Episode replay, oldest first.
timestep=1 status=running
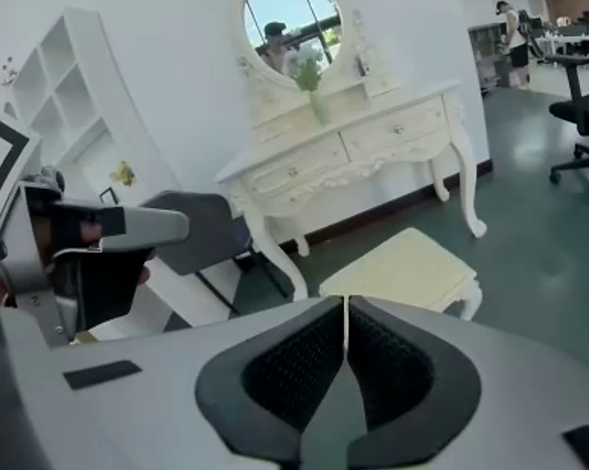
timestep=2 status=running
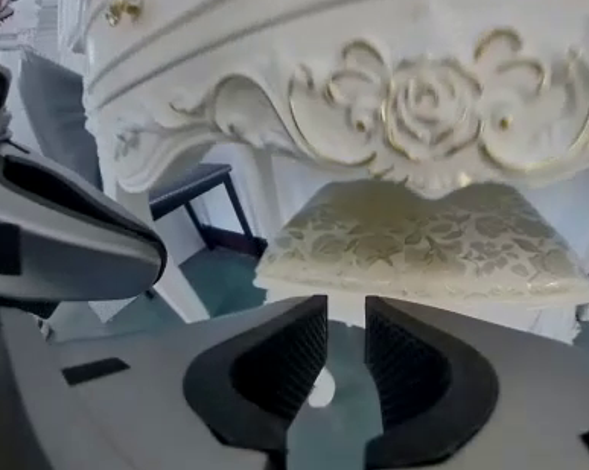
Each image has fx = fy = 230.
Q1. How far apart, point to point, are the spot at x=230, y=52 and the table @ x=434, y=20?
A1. 4.0 inches

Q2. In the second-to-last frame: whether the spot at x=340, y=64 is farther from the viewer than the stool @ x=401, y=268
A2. yes

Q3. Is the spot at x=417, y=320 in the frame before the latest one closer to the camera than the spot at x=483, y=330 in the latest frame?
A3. no

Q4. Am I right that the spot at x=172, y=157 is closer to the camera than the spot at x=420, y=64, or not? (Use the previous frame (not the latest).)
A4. no

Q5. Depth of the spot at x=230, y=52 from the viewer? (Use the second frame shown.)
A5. 3.9 inches

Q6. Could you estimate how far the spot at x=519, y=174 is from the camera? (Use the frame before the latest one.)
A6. 36.9 inches

